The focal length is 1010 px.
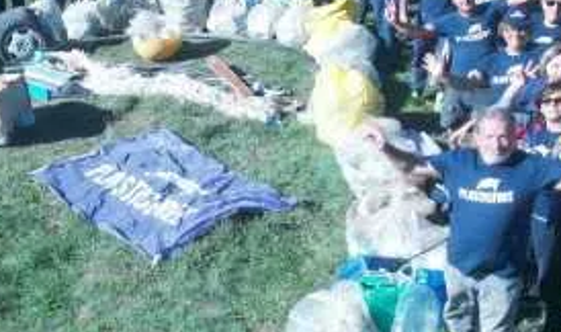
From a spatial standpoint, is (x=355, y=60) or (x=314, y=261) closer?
(x=314, y=261)

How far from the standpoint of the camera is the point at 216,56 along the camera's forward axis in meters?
12.8

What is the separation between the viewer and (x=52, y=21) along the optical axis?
13181mm

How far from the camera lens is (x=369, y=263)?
23.9 ft

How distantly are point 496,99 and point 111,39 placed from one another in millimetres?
6749

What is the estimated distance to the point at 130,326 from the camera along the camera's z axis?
7596 mm

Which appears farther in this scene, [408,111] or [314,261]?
[408,111]

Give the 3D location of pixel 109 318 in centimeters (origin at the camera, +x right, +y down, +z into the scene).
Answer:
(-131, 116, 770)

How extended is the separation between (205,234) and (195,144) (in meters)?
2.02

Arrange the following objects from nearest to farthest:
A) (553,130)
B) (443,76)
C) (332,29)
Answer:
1. (553,130)
2. (443,76)
3. (332,29)

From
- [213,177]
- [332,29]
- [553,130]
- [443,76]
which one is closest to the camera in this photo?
[553,130]

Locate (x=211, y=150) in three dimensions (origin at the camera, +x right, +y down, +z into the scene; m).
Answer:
(-0.71, -0.16, 10.34)

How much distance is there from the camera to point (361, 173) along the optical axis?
8662 millimetres

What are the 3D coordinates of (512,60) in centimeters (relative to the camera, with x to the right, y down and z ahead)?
(183, -84, 808)

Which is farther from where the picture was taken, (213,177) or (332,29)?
(332,29)

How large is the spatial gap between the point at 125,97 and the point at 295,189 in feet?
10.2

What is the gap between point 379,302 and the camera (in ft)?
22.4

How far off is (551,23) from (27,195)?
4990 millimetres

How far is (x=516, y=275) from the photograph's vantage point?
19.4 ft

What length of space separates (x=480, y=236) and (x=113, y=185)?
463 centimetres

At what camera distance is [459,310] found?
6358mm

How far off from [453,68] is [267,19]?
4594 millimetres

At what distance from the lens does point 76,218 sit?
29.8 feet
